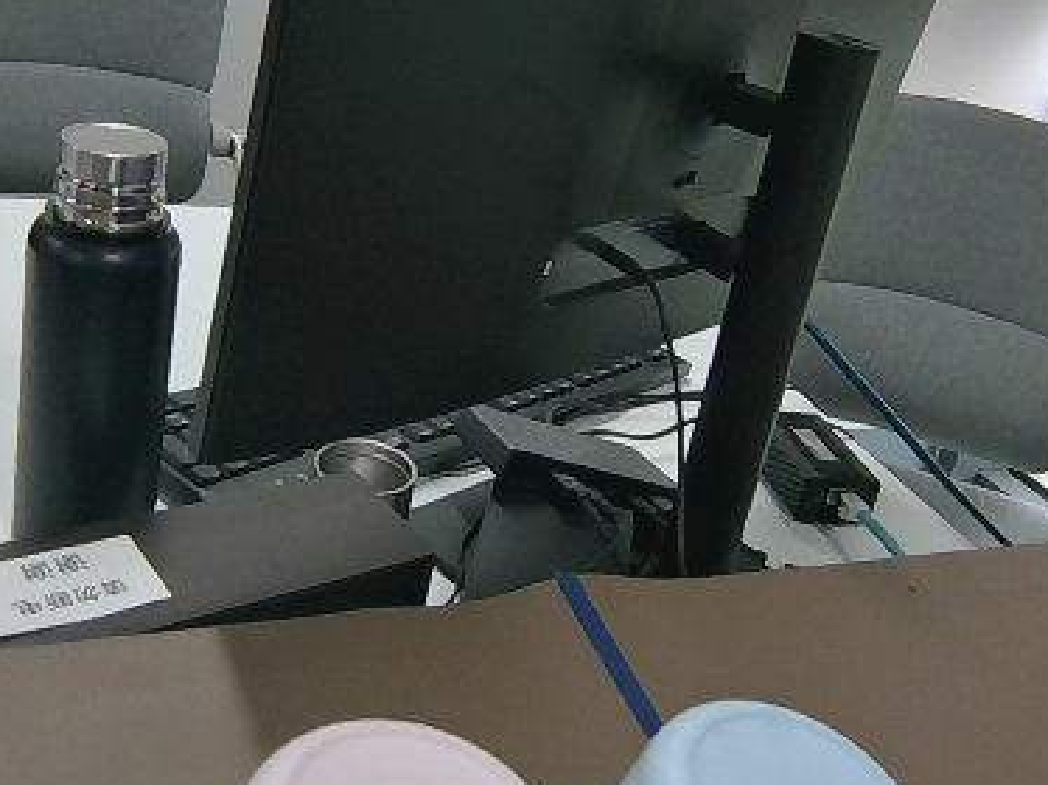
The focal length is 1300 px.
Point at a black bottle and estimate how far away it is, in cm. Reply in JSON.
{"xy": [99, 292], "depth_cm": 59.8}
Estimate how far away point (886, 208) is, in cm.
165.4
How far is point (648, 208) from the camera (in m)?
0.660
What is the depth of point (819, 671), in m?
0.547
